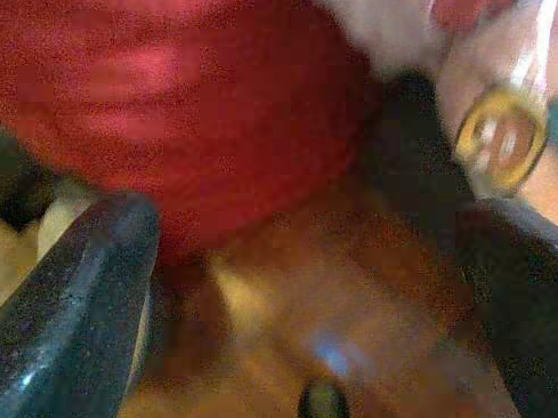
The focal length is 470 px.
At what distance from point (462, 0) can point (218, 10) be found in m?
0.16

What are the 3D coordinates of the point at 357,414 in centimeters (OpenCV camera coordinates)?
(10.7, 27.9, 63.3)

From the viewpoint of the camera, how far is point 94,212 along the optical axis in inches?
3.30

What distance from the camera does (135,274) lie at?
8.3 cm

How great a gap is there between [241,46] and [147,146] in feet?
0.38

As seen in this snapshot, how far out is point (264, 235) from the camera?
74.7 centimetres

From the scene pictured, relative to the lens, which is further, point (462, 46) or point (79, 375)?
point (462, 46)

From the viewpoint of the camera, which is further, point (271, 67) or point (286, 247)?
point (286, 247)

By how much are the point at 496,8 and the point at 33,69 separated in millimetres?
291

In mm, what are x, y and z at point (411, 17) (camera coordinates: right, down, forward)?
(90, -131, 309)

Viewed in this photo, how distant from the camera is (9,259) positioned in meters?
0.52

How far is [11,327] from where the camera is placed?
0.06 meters

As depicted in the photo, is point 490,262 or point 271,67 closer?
point 490,262

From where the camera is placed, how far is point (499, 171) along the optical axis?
334mm

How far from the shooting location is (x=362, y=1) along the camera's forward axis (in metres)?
0.30

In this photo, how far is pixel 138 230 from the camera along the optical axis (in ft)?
0.28

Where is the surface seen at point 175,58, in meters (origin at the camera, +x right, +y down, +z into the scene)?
(-0.069, -0.100, 0.302)

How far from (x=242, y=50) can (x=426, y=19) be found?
13.2cm

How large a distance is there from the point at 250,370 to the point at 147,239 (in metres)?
0.61

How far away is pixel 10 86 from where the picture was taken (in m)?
0.25

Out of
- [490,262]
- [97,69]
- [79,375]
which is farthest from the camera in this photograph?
[97,69]

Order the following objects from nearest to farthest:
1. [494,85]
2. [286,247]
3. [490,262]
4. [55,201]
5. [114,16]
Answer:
[490,262] → [114,16] → [494,85] → [55,201] → [286,247]

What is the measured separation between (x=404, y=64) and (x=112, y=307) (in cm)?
35.6
